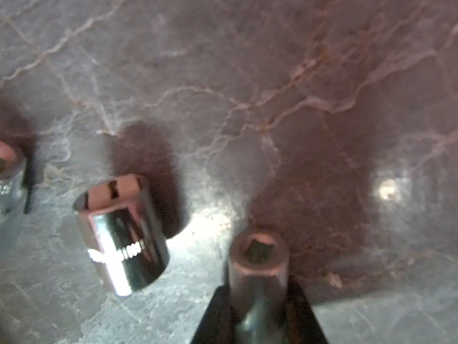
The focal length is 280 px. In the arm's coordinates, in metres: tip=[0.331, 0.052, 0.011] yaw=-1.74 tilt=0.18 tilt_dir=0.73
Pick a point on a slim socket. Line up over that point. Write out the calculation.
Slim socket: at (259, 258)
Going straight down, the gripper lands at: (258, 305)
Offset right in the picture: about 0.001 m
Offset up in the picture: about 0.025 m
Picture right, in the arm's axes = (cos(yaw), sin(yaw)) = (cos(-1.74), sin(-1.74)) = (-0.168, -0.986)
Picture up, in the arm's axes = (-sin(yaw), cos(yaw)) = (0.986, -0.168)
Move = offset right * picture right + offset up * picture up = 0.001 * (-0.168, -0.986) + 0.025 * (0.986, -0.168) = (0.024, -0.005) m
Goal = tip + move = (0.331, 0.052) + (0.024, -0.005) = (0.355, 0.047) m
Length of the move = sqrt(0.024^2 + (-0.005)^2) = 0.025 m
Lined up to begin with (within 0.02 m)? 0.025 >= 0.02, so no
